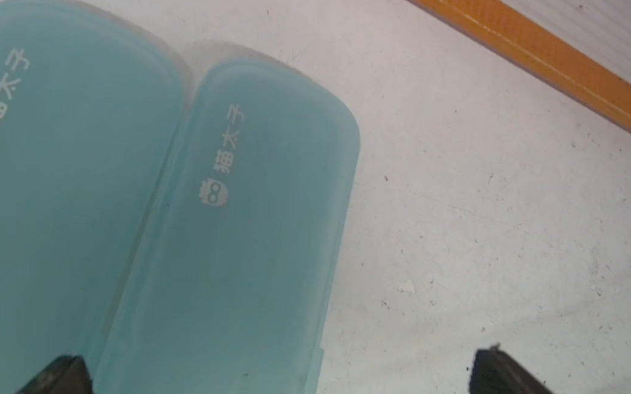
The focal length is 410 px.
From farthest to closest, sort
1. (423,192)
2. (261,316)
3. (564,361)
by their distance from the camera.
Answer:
1. (564,361)
2. (423,192)
3. (261,316)

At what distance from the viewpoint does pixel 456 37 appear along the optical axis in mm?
225

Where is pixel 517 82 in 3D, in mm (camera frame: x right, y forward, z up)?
(113, 241, 62)

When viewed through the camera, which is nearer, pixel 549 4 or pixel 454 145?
pixel 454 145

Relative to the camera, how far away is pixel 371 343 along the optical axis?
187mm

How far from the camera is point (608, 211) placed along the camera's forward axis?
26.4 centimetres

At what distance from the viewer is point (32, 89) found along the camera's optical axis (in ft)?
0.393

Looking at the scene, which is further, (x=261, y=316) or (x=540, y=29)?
(x=540, y=29)

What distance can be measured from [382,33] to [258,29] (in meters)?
0.067

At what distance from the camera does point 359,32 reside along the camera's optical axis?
7.81 inches

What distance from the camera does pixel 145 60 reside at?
0.137 m

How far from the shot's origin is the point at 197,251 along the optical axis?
0.143 m

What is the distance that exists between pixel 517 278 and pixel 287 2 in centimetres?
17.2

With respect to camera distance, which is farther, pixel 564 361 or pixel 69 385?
pixel 564 361

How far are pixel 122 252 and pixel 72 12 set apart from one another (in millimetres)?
81

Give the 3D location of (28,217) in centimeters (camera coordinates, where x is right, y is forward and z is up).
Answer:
(-9.0, 11.8, -0.6)

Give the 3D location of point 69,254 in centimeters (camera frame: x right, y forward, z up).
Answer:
(-7.8, 12.4, -1.7)

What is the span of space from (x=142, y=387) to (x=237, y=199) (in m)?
0.065

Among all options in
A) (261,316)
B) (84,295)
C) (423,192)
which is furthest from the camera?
(423,192)

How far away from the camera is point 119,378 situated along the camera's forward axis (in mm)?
131

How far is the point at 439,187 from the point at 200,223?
0.121 m

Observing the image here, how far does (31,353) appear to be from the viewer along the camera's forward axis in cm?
11.9

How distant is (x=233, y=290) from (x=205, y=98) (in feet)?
0.220
